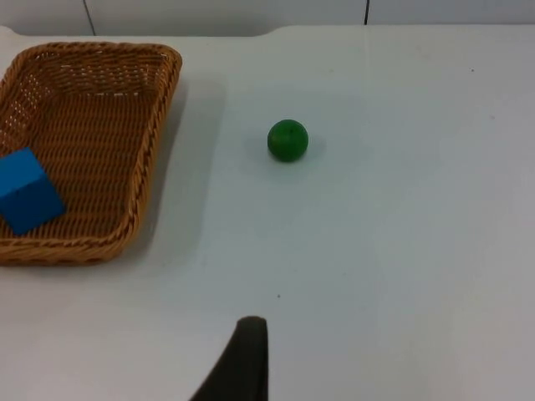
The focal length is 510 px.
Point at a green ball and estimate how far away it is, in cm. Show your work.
Position in the image: (287, 137)
Edges: (287, 119), (287, 161)
Apparent size = 161 - 119 = 42 px
Physical size ≈ 4.5 cm
Distance = focal length * physical size / apparent size = 510 * 4.5 / 42 = 54.6 cm
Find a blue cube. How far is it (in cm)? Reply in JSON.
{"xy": [30, 202], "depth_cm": 46.1}
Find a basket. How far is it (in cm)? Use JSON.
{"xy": [86, 104], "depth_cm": 60.6}
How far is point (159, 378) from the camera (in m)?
0.401
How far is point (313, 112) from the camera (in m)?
0.604
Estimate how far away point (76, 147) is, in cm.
55.7
